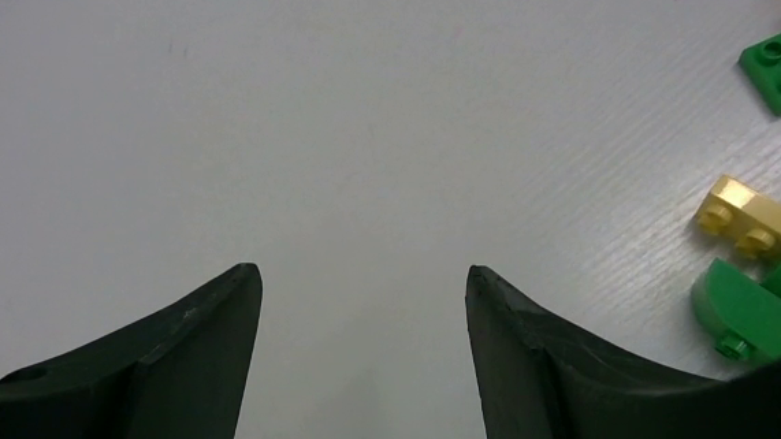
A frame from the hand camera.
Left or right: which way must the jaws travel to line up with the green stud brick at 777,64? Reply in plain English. Measured against the claw, the green stud brick at 777,64 lies right.
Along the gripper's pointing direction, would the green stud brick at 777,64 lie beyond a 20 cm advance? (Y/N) N
